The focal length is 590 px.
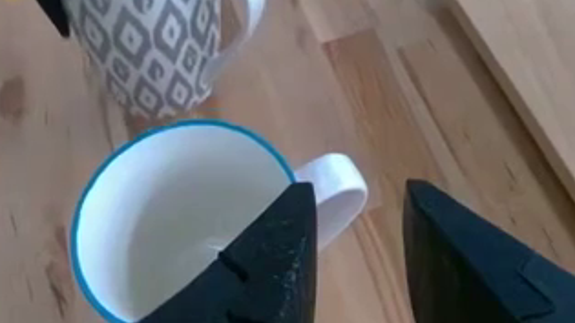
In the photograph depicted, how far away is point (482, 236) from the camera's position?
81mm

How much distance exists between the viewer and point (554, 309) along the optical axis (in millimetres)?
63

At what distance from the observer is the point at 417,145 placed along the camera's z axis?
13.65 inches

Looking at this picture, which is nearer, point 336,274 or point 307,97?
point 336,274

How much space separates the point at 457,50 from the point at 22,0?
0.991 ft

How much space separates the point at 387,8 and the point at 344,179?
0.198 meters

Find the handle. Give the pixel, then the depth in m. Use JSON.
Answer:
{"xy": [331, 181], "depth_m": 0.236}

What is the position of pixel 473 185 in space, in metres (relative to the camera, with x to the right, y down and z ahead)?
(0.105, 0.013, 0.334)

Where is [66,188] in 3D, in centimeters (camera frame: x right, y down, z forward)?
(-12.7, 1.5, 34.6)

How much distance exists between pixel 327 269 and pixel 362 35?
157 mm

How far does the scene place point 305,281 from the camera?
78 millimetres

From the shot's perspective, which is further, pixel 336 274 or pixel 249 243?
pixel 336 274

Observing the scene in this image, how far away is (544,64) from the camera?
1.031 feet

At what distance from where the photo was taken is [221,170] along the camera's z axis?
0.250 metres

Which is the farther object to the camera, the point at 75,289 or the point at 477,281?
the point at 75,289

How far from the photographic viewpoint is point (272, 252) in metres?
0.076

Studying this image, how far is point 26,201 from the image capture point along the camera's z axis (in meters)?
0.343

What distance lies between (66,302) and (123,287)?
0.329 ft
